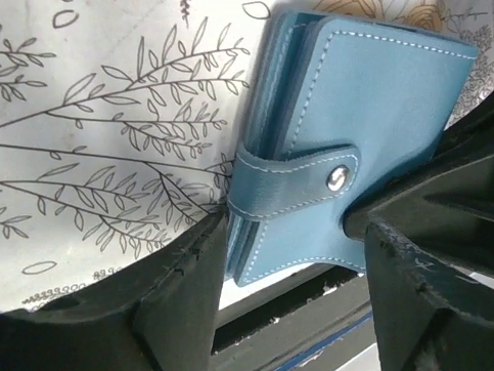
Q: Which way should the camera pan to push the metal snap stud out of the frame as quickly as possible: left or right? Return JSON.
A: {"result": "left"}
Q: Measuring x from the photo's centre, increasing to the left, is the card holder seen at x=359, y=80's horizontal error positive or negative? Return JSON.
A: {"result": "negative"}
